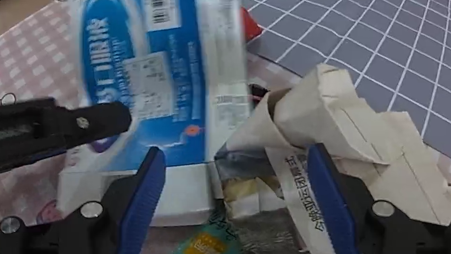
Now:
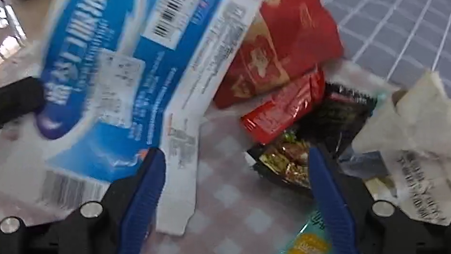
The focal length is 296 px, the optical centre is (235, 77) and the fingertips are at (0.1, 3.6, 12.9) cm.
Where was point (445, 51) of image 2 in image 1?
[382, 53]
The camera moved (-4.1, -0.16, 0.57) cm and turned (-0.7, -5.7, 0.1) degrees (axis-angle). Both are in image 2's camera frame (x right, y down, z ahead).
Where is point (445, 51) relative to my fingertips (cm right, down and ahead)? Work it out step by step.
Same point in image 1: (382, 53)
Lens distortion: too large to triangulate
Depth ≈ 23.7 cm
Right of the camera ≈ 20.9 cm
Down from the camera ≈ -2.5 cm
Offset = (right, down, depth) - fingertips = (20.9, -2.5, 23.7) - (0.1, 3.6, 12.9) = (20.8, -6.1, 10.8) cm
Would closing now pinch that exact spot? no
